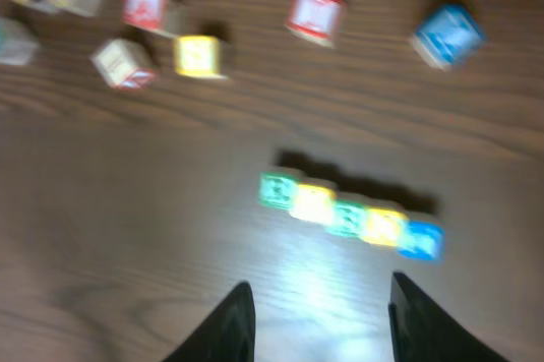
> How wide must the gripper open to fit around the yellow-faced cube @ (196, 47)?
Something like 0.037 meters.
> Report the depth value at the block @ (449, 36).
The block @ (449, 36) sits about 0.232 meters away.
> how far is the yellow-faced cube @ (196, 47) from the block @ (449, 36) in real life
My estimate is 0.193 meters.
